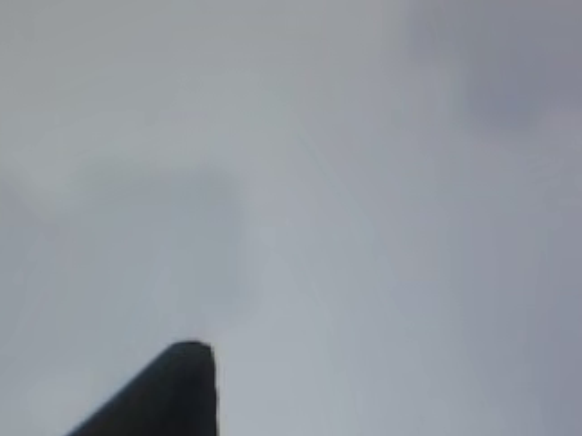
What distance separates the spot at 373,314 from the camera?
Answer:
approx. 28.2 centimetres
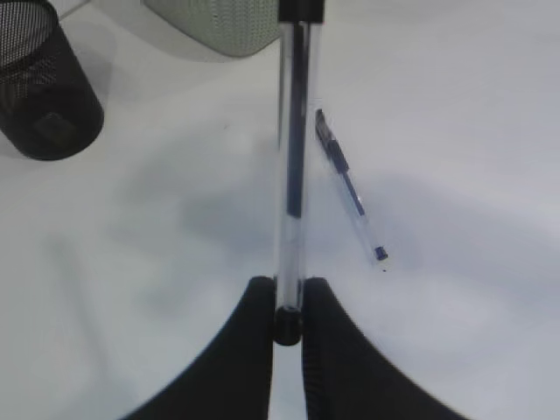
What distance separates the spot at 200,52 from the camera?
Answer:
approx. 43.9 centimetres
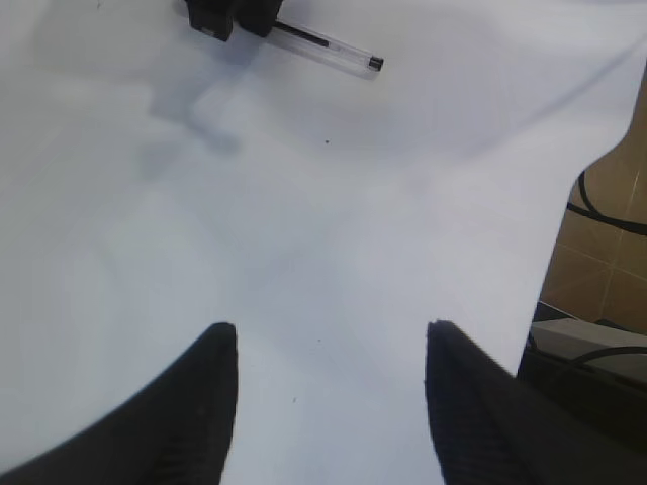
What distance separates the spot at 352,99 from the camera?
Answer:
approx. 33.5 centimetres
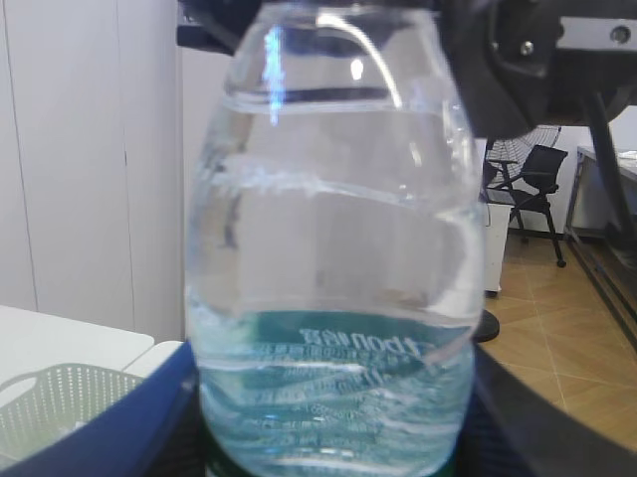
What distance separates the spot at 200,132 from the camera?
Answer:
approx. 187.2 centimetres
